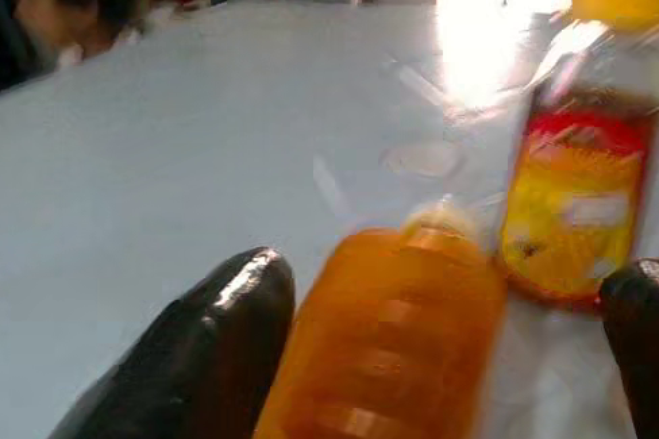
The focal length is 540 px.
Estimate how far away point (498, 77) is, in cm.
45.1
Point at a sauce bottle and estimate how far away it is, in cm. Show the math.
Position in the image: (602, 93)
Edge pixels: (532, 95), (657, 129)
Size in pixels = √((657 - 532)² + (129 - 95)²) = 130 px
True size ≈ 4.2 cm
Depth = focal length × true size / size in pixels = 540 × 4.2 / 130 = 17.4 cm
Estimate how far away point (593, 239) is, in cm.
19.2
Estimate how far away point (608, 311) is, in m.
0.097
